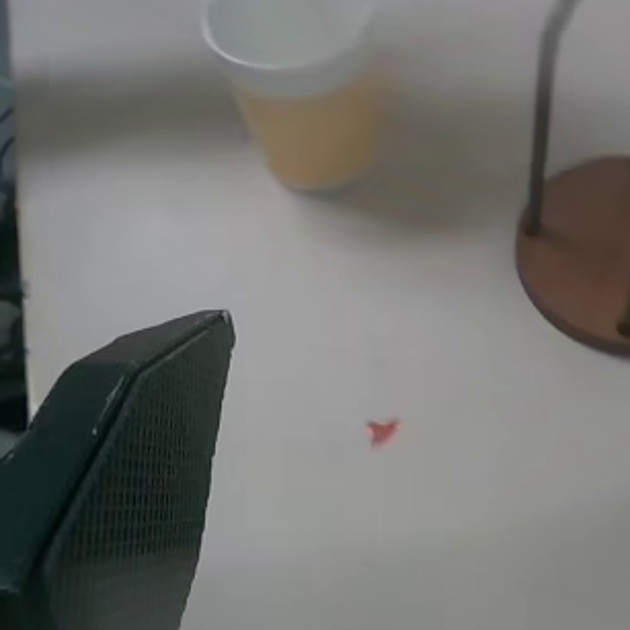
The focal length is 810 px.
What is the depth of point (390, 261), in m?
0.361
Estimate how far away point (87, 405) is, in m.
0.071
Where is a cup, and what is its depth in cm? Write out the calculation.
Pixel: (290, 19)
Endpoints: (239, 102), (370, 38)
Apparent span = sqrt((370 - 239)^2 + (102 - 38)^2) = 146 px
Actual span: about 6.3 cm
Depth = focal length * actual span / apparent span = 810 * 6.3 / 146 = 35.0 cm
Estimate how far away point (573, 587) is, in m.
0.280
